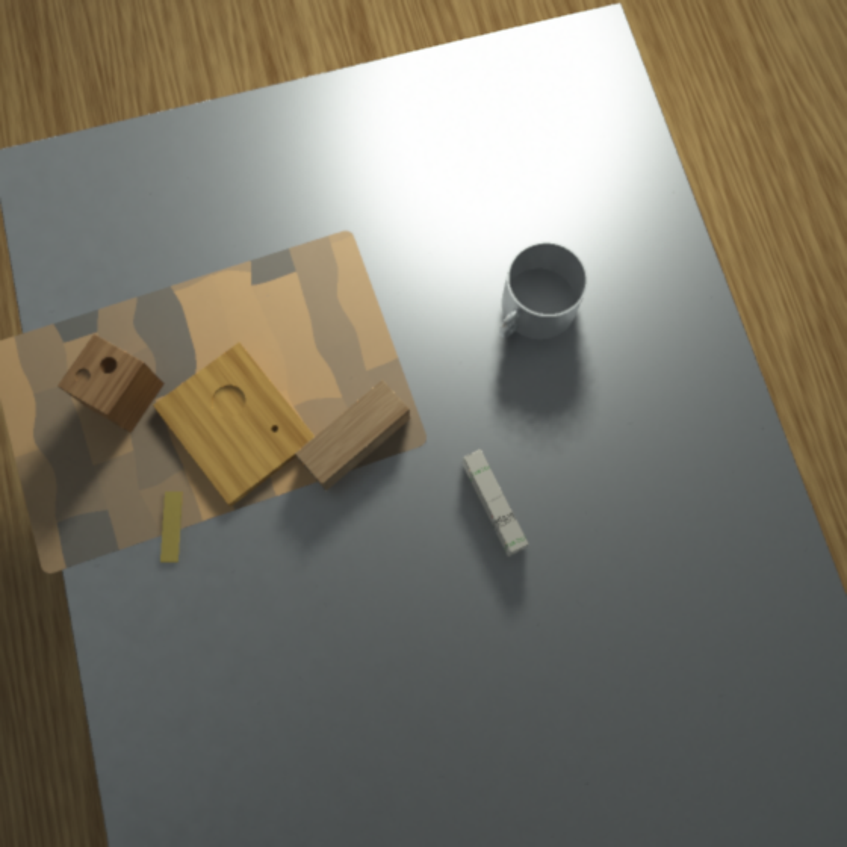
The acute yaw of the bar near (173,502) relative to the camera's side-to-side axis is 90 deg.
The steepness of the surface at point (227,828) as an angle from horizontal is 0 deg.
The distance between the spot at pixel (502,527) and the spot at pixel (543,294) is 10.9 in.
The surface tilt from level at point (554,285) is 0 deg.
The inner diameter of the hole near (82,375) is 0.6 in.
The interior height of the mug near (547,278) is 2.6 in.
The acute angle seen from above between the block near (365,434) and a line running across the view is 42 deg.
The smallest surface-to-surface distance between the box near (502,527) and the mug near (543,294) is 5.0 in.
